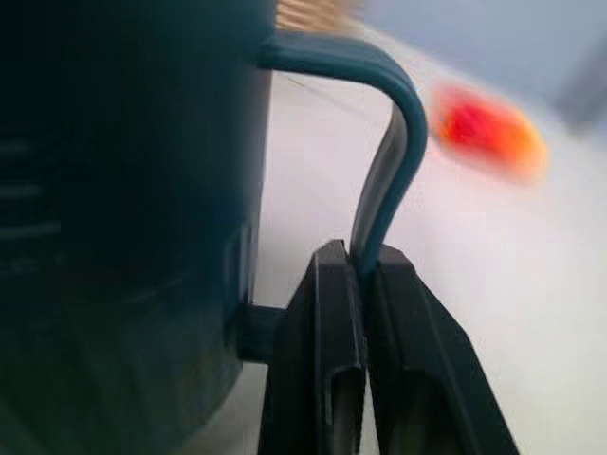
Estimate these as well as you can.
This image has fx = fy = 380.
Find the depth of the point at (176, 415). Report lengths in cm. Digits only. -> 9
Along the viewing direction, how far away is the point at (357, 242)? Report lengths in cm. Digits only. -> 8
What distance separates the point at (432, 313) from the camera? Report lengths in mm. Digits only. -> 66
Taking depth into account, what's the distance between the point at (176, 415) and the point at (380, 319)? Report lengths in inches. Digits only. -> 2
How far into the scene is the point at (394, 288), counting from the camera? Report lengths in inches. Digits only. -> 3
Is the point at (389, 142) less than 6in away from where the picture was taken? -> yep
